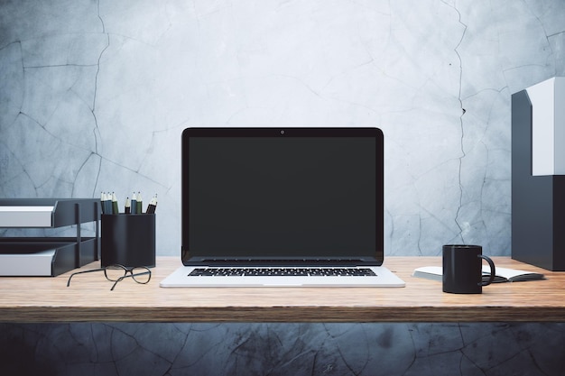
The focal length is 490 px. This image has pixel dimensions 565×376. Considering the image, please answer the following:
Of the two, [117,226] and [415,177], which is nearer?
[117,226]

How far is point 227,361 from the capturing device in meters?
1.40

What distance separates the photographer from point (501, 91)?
1.41 meters

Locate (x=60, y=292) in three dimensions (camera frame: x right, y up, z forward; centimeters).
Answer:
(-40, -19, 89)

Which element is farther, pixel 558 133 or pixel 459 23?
pixel 459 23

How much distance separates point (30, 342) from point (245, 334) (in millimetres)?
624

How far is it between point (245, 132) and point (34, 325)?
0.85 m

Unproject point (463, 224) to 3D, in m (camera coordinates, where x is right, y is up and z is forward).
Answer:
(0.52, -0.10, 1.42)

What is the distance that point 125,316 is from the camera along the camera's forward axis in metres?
0.78

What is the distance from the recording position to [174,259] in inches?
52.3

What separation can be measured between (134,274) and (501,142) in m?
1.06

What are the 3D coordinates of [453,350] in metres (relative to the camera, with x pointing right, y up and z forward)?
(0.49, -0.46, 1.40)

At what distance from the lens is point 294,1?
4.59 feet

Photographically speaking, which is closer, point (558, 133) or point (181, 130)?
point (558, 133)

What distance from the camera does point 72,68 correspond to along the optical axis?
1410 mm

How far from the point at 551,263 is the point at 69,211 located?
3.65 ft

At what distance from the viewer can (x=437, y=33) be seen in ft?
4.59

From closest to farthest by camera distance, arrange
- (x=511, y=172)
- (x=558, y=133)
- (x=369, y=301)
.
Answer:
(x=369, y=301) < (x=558, y=133) < (x=511, y=172)

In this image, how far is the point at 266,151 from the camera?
1.20 meters

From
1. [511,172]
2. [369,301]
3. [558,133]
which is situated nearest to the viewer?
[369,301]

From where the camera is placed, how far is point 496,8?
1.41 meters

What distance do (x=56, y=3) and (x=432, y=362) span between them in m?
1.49

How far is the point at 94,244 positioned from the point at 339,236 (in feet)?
2.09
